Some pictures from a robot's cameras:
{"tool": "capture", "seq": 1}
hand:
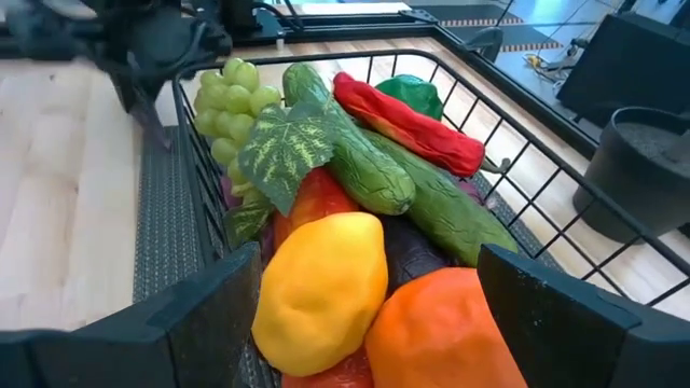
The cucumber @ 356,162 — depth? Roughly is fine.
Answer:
About 20cm.
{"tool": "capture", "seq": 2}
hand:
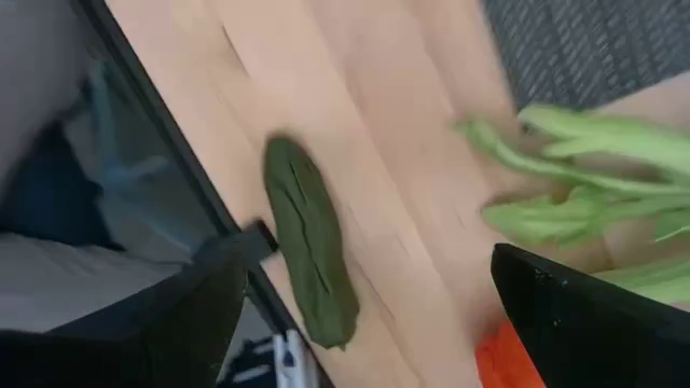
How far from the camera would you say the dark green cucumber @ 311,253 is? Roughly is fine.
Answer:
About 20cm.
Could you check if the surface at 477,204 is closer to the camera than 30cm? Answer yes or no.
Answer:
Yes.
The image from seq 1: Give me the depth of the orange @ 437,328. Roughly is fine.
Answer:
About 12cm.
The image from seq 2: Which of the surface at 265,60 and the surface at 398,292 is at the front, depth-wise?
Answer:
The surface at 265,60.
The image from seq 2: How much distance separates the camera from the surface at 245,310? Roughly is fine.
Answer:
About 24cm.
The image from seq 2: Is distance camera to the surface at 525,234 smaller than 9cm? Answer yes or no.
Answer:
No.
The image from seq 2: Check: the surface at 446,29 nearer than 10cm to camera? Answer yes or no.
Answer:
No.
